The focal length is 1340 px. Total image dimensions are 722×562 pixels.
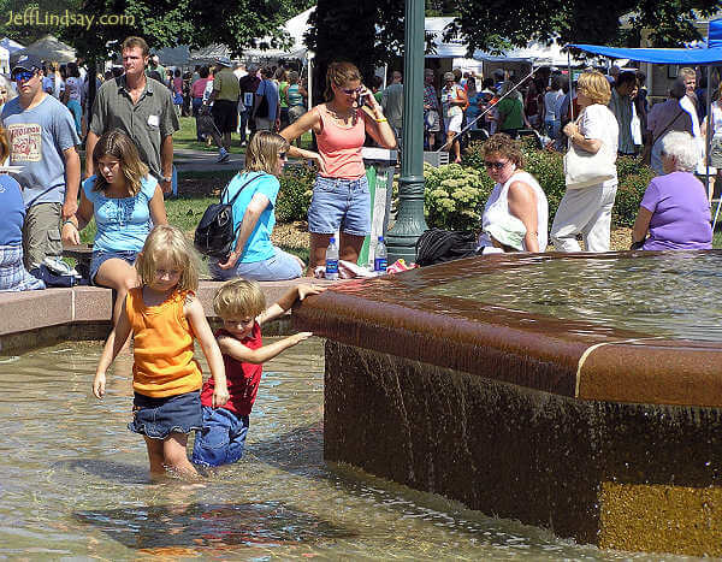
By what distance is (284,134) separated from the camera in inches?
393

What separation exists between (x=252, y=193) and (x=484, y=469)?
3.77m

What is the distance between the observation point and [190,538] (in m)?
5.14

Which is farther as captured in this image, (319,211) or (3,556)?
(319,211)

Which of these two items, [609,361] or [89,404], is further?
[89,404]

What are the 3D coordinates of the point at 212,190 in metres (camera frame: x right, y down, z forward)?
(-2.22, -1.35, 19.92)

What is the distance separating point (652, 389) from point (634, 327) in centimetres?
64

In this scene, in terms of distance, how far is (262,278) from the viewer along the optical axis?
29.8ft

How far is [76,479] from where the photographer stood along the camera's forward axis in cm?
605

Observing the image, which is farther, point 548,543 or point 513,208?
point 513,208

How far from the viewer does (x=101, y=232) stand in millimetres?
8312

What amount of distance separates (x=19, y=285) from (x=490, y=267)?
351 cm

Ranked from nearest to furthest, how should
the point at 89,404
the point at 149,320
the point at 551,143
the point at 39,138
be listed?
the point at 149,320 < the point at 89,404 < the point at 39,138 < the point at 551,143

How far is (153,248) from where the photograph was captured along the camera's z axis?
5762 mm

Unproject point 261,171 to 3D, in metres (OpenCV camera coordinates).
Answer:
(-0.65, -0.71, 8.69)

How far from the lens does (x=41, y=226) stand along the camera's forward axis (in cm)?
913

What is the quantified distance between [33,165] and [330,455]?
12.9 ft

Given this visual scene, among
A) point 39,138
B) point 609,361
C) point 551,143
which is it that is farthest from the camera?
point 551,143

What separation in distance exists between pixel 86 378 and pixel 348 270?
1.88 metres

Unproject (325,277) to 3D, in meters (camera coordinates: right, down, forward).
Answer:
(-0.26, -0.03, 9.80)

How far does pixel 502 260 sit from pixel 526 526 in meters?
2.22

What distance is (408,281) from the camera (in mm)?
6367

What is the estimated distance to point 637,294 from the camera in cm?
599
